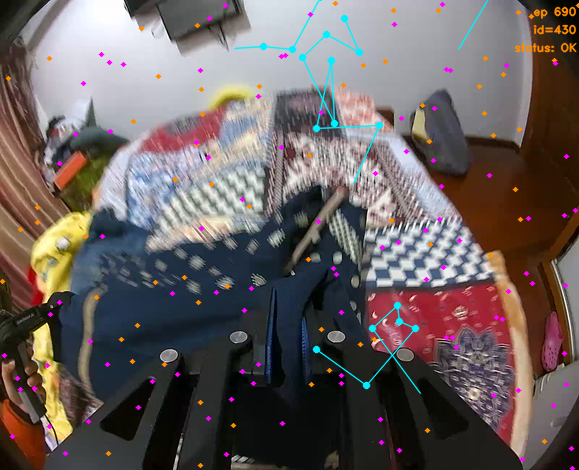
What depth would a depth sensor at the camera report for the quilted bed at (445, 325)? 13.6 cm
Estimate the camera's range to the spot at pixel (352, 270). 15.8 cm
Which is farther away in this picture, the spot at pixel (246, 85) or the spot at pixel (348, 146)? The spot at pixel (246, 85)
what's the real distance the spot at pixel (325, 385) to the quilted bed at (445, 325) 14.1 cm
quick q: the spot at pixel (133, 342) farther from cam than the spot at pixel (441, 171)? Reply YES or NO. NO
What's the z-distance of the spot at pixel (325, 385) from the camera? 6.5 cm
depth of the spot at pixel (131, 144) 51.8 cm
